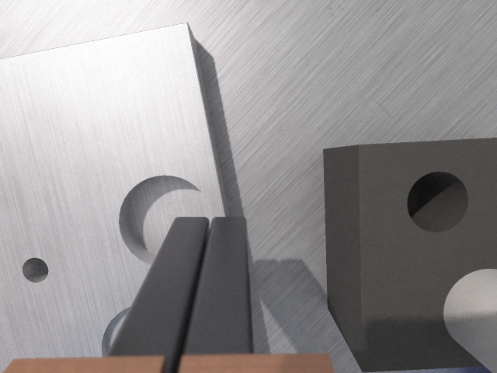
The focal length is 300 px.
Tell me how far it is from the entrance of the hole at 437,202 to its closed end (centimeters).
About 3 cm.
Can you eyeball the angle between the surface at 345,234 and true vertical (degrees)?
About 0°.
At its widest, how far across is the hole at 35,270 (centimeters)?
About 1 cm.
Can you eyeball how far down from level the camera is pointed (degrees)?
About 85°.
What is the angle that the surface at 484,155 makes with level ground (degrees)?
About 0°.
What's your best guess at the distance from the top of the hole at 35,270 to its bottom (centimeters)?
About 1 cm.
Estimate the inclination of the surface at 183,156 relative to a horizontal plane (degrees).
About 0°.
